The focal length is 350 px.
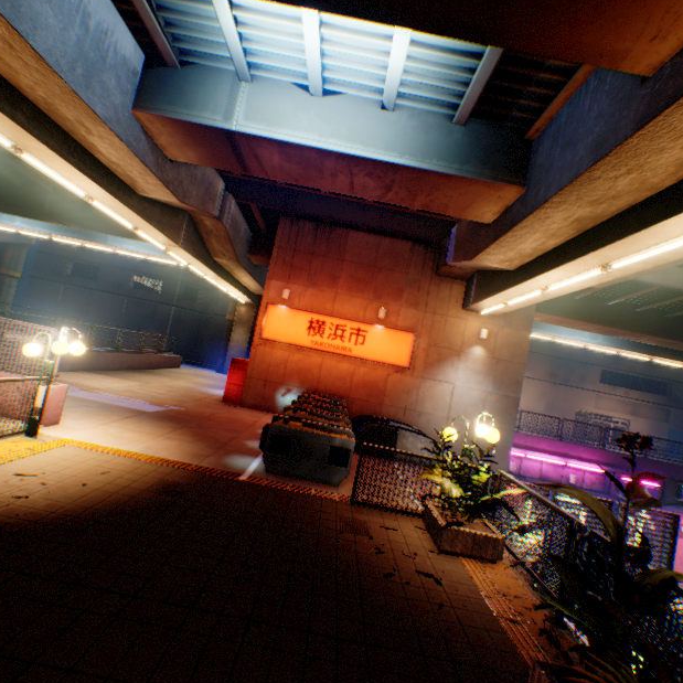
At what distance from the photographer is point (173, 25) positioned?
7.84 m

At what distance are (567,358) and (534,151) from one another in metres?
39.9

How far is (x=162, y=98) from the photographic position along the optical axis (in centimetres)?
855

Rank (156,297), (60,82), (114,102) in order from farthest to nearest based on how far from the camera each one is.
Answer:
(156,297), (114,102), (60,82)

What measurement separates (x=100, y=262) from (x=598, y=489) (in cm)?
5027

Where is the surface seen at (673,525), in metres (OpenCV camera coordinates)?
(6.67, 3.70, 7.11)

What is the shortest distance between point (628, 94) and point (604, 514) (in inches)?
246

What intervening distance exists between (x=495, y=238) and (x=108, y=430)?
1104cm

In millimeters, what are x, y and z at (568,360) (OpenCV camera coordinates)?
(26413, 2199, 41190)

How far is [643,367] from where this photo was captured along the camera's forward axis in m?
41.3

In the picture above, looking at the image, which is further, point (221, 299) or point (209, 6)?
point (221, 299)

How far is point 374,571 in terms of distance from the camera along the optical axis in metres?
4.78

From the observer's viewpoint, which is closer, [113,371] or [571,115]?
[571,115]

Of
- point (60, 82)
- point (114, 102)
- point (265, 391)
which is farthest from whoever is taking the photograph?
point (265, 391)

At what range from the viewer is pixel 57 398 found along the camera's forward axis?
7968mm

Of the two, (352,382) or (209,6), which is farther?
(352,382)

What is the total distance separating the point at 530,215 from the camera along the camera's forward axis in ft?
26.4

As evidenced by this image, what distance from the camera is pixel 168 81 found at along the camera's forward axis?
8.58m

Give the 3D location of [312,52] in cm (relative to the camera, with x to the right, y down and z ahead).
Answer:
(-60, -601, 737)

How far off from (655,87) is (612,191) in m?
1.94

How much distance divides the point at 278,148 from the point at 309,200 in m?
7.70

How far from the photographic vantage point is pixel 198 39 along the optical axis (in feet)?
25.9

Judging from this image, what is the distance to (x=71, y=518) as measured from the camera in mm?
4564
